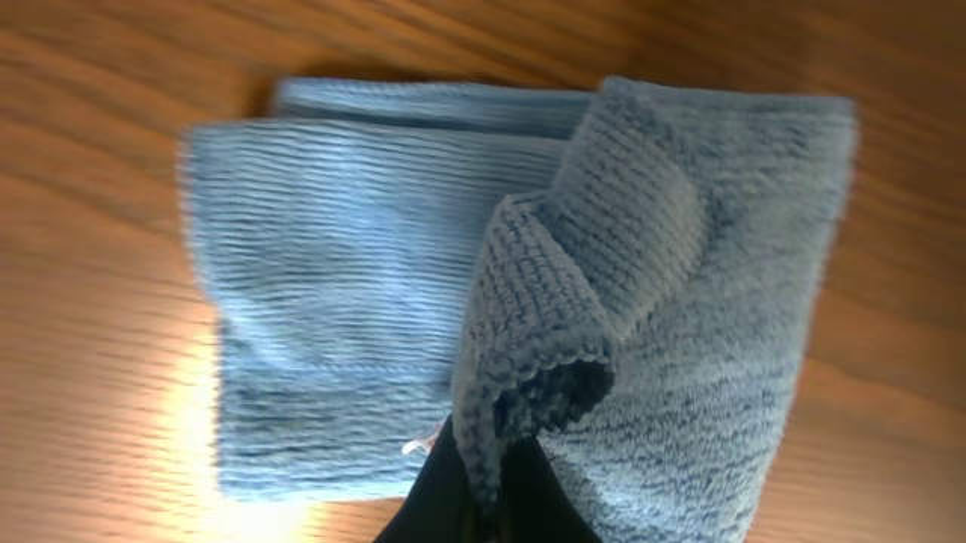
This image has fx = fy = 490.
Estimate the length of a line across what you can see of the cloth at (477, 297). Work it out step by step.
Physical size ≈ 18.2 cm
Endpoints: (198, 272), (806, 327)
Apparent size = √((806 - 198)² + (327 - 272)²) = 610 px
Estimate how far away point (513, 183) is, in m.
0.14
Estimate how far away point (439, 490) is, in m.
0.06
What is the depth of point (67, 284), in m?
0.14
